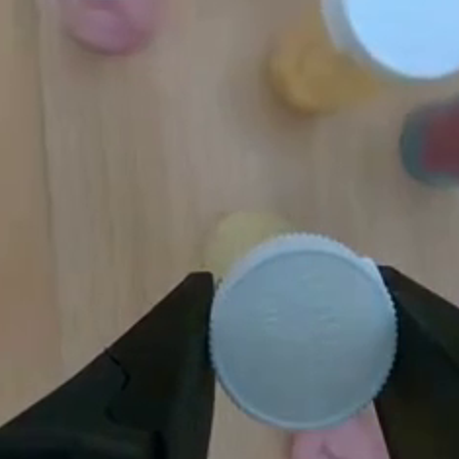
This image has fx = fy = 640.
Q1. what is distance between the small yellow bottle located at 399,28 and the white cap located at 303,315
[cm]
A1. approx. 5 cm

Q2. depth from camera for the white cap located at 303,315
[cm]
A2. approx. 9 cm

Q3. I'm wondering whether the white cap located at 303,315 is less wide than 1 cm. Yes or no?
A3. no

